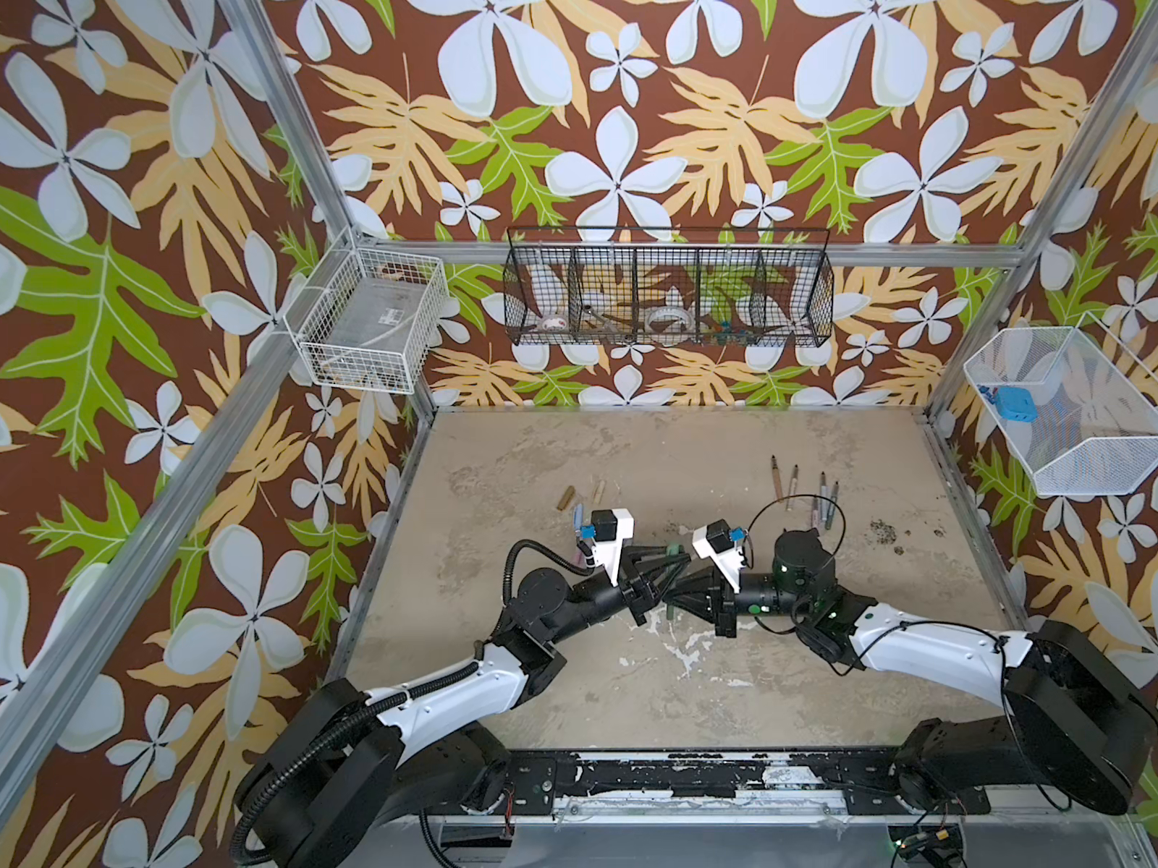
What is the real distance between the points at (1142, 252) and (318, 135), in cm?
121.0
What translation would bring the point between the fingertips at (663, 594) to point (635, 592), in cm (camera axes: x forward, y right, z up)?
-9.2, -3.6, 2.5
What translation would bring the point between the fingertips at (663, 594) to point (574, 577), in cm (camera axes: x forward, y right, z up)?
-4.6, -11.7, 3.3
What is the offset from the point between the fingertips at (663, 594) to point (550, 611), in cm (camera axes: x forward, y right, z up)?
-15.2, -12.7, 1.9
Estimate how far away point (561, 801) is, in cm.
74.6
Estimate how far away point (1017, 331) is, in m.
1.001
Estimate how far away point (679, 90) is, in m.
0.762
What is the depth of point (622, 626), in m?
0.903
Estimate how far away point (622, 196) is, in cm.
88.3
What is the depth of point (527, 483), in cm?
109.5
